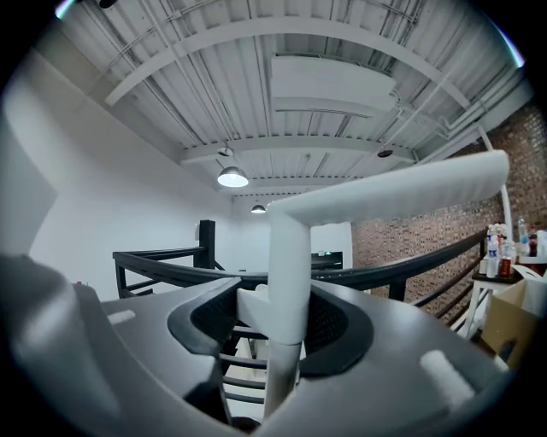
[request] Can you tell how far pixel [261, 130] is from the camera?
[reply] 216 cm
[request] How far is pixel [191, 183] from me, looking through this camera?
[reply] 299 cm
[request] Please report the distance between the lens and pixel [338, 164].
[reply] 323 cm
